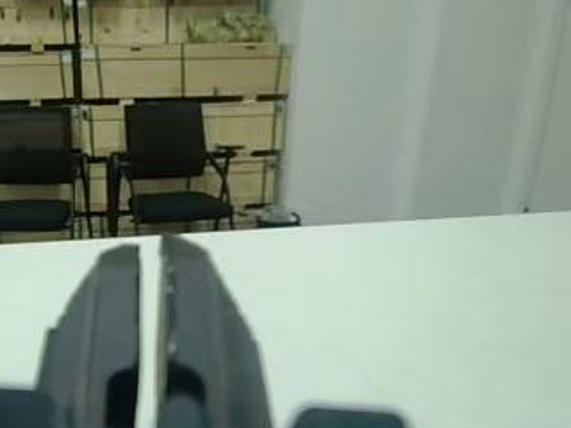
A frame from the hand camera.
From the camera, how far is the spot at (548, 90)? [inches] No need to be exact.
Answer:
approx. 109in
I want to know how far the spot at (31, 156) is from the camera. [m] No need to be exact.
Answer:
approx. 2.30m
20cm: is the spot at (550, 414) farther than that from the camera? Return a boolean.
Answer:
true
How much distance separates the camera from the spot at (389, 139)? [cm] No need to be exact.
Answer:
approx. 271cm
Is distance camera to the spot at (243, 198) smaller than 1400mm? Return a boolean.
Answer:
false
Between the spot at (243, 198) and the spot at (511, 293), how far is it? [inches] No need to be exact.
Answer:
approx. 91in
